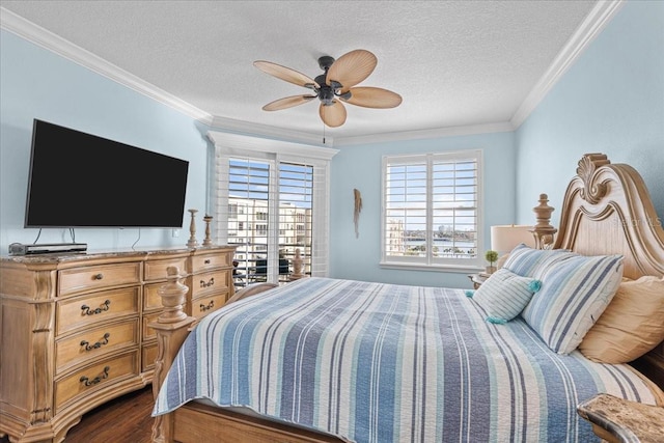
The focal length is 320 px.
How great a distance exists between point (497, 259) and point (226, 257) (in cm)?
279

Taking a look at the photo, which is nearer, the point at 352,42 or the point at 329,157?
the point at 352,42

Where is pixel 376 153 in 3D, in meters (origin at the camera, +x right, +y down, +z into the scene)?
(0.65, -1.01, 4.70)

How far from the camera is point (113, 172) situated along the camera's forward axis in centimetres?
261

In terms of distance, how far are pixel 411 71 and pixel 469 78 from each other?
573 millimetres

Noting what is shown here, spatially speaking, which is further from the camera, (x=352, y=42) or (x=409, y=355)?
(x=352, y=42)

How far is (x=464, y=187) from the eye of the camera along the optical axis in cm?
428

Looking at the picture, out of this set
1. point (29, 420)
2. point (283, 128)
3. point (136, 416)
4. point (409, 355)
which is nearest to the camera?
point (409, 355)

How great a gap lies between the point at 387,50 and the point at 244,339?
2249 mm

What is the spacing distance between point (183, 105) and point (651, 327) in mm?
4083

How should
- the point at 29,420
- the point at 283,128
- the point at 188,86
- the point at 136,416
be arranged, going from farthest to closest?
the point at 283,128 → the point at 188,86 → the point at 136,416 → the point at 29,420

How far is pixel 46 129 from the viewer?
2.11 meters

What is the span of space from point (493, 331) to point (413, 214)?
3.14 meters

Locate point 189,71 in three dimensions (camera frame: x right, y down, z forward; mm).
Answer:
(-1272, -1342, 2828)

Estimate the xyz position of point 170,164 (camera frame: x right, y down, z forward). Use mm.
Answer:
(-1619, -573, 3182)

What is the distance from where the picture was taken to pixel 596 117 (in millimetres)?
2078

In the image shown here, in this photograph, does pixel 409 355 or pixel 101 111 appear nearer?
pixel 409 355

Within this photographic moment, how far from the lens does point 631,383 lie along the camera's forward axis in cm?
103

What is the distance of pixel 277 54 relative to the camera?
8.28ft

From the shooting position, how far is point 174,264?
2734 mm

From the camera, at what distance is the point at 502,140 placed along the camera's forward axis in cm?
410

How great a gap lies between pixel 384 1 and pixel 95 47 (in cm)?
222

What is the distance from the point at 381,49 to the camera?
2.41 m
